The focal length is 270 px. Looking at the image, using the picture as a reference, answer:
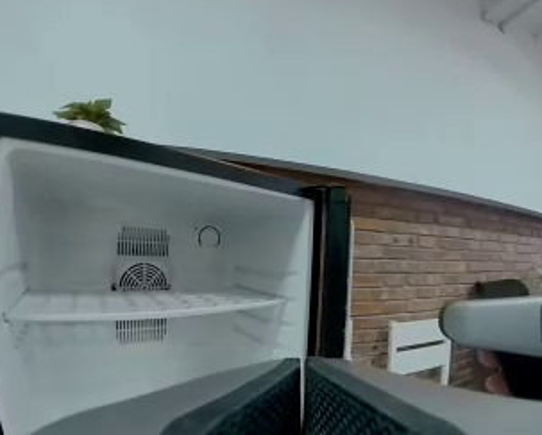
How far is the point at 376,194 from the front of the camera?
109.1 cm

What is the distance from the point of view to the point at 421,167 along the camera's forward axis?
3.284ft

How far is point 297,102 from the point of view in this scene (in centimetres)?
91.8

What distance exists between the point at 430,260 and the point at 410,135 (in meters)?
0.578

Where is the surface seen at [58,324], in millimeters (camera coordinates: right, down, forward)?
(-330, 159, 346)

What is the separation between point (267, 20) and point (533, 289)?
6.961 feet

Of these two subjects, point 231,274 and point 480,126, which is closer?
point 231,274

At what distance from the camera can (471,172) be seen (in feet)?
3.497

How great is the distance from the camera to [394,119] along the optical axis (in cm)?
99.7

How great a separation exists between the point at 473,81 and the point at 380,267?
116.2cm

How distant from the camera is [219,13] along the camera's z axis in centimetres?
89.8

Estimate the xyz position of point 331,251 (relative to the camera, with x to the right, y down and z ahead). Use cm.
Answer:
(8.7, 4.9, 37.8)

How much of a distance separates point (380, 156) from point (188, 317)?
2.806 feet

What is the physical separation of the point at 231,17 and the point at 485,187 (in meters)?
1.358

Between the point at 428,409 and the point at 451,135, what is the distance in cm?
134.6

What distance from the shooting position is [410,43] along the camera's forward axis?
107.6 cm

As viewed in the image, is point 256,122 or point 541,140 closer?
point 256,122

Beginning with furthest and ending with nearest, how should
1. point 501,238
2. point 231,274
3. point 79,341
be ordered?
point 501,238, point 231,274, point 79,341

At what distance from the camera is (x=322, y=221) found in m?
0.389

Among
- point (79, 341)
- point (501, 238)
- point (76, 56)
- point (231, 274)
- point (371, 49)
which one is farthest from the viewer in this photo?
point (501, 238)

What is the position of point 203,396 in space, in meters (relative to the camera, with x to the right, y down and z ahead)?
(-0.023, 0.057, 0.076)

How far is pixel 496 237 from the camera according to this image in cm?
122.6

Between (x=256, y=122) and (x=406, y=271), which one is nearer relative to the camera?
(x=256, y=122)
